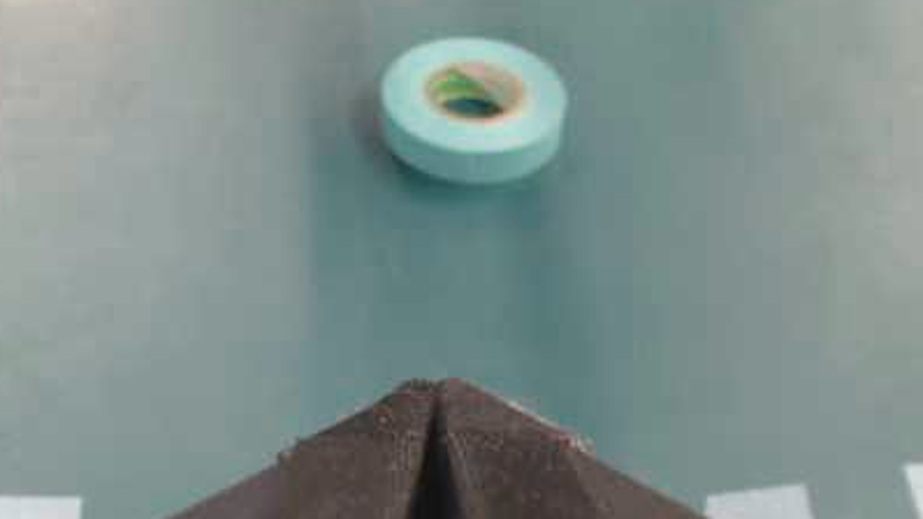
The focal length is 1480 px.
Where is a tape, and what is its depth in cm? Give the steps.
Position in the image: (469, 105)
Edge pixels: (383, 112), (564, 112)
Size in pixels = 564 - 383 = 181 px
Real size: about 5.0 cm
Distance from the camera = focal length * real size / size in pixels = 1480 * 5.0 / 181 = 40.9 cm
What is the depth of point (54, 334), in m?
0.358
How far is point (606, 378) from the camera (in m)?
0.357
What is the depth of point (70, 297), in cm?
36.6
